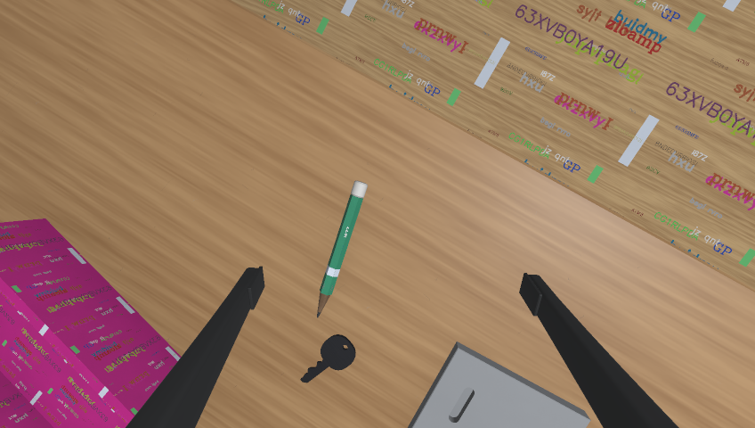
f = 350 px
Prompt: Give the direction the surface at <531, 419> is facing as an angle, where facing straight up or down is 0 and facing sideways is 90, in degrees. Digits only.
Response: 0

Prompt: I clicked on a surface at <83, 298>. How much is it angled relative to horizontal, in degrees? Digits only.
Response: 90

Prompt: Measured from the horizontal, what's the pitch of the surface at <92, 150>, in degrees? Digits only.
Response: 0

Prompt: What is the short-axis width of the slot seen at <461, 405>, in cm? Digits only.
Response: 0.8

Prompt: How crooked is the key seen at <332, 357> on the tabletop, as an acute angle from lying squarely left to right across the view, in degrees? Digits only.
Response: 40

